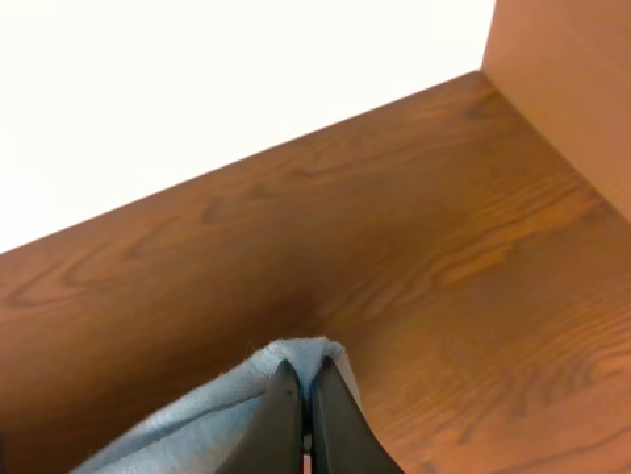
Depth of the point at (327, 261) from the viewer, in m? I'd estimate 0.622 m.
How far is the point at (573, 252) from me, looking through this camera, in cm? It's 58.0 cm away.
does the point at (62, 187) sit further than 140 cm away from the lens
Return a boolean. False
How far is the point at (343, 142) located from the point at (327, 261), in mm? Straight line: 227 mm.
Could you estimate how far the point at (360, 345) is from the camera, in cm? Looks like 55.5 cm.
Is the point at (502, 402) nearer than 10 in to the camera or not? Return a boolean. False
